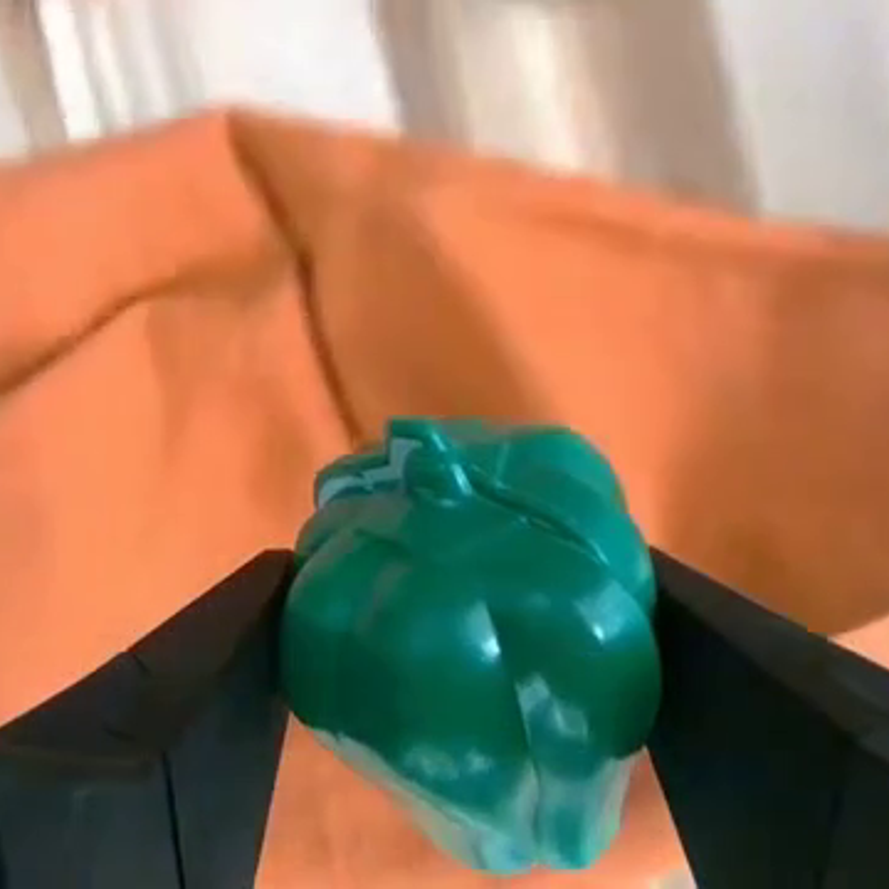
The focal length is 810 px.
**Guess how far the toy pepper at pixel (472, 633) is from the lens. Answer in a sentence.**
That's 3.1in.

